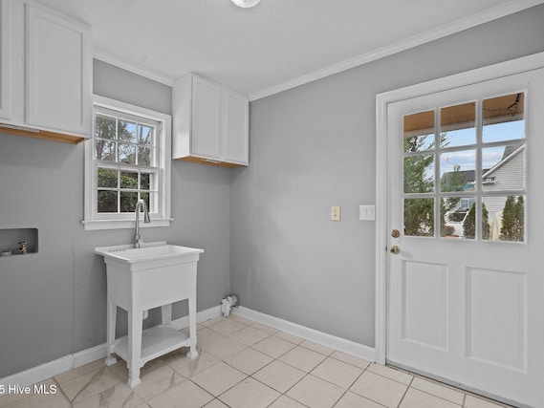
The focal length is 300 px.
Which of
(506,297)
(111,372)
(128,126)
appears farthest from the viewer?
(128,126)

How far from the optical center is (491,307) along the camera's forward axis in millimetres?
1860

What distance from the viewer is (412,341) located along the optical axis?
2155 millimetres

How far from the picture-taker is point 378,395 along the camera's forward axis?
1909 mm

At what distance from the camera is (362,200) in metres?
2.39

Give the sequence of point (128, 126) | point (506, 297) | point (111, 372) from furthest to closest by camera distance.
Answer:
point (128, 126) > point (111, 372) > point (506, 297)

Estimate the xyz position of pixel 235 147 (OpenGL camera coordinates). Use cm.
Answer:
(-38, 59, -308)

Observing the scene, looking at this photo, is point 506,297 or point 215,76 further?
point 215,76

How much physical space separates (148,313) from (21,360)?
902 millimetres

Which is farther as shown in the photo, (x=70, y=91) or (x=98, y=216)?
(x=98, y=216)

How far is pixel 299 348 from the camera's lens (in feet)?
8.37

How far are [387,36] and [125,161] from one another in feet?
7.72

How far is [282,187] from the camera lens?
2.94 metres

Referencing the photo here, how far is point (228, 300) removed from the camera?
3266 millimetres

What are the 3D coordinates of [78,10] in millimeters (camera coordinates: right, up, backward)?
(-1222, 1223, -1883)

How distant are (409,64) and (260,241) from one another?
2.07m

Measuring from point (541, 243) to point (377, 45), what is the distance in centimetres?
171

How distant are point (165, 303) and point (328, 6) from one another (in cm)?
233

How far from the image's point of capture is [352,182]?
2449 mm

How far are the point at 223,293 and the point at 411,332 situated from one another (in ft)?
6.51

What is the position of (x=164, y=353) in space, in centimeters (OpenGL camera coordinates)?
(-80, -111, -221)

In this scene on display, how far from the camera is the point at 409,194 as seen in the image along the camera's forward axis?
85.8 inches
